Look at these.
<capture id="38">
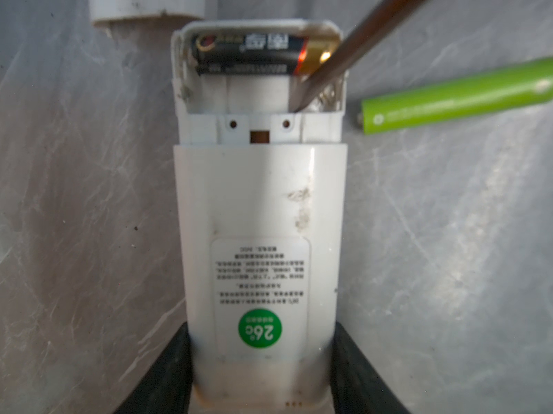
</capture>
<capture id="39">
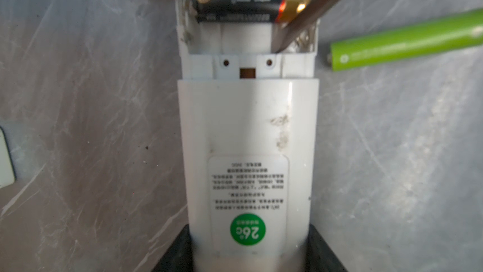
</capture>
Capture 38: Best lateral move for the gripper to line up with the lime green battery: right.
